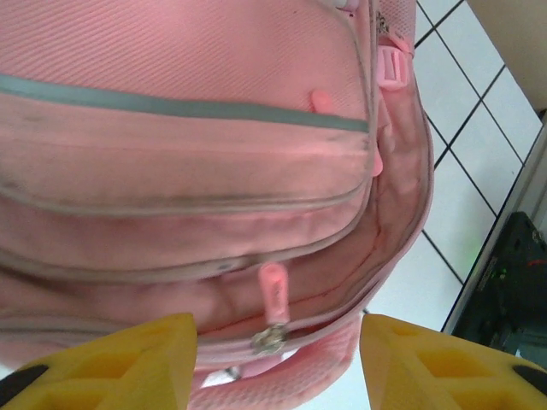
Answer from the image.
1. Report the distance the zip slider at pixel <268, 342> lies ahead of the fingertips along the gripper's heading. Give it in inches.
about 1.4 in
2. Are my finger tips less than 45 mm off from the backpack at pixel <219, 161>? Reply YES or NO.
NO
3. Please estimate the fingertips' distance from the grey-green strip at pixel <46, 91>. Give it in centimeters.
about 13.4 cm
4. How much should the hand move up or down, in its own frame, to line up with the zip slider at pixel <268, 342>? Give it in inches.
down by 1.8 in
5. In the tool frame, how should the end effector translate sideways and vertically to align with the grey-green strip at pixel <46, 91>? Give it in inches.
left by 3.8 in and up by 2.1 in
